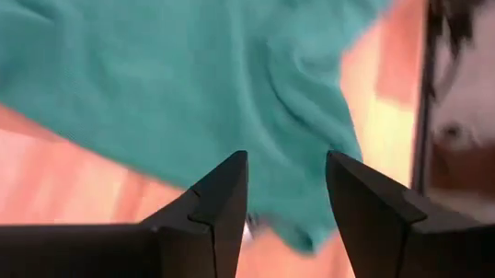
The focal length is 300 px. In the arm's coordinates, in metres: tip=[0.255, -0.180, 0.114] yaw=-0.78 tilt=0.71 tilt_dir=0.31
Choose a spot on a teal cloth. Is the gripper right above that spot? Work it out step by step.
Teal cloth: at (161, 48)
Going straight down, the gripper lands at: (218, 181)
Offset right in the image ≈ -0.048 m
Offset up in the image ≈ 0.095 m
Image right, in the arm's axes = (cos(yaw), sin(yaw)) = (cos(-0.78), sin(-0.78)) = (0.711, -0.703)
Image up, in the arm's axes = (-sin(yaw), cos(yaw)) = (0.703, 0.711)
Move = offset right · image right + offset up · image up = -0.048 · (0.711, -0.703) + 0.095 · (0.703, 0.711) = (0.033, 0.101) m
Target = tip + move = (0.255, -0.180) + (0.033, 0.101) = (0.288, -0.079) m
Length of the move = √(0.033² + 0.101²) = 0.106 m
Lined up (within 0.02 m)? 0.106 ≥ 0.02, so no
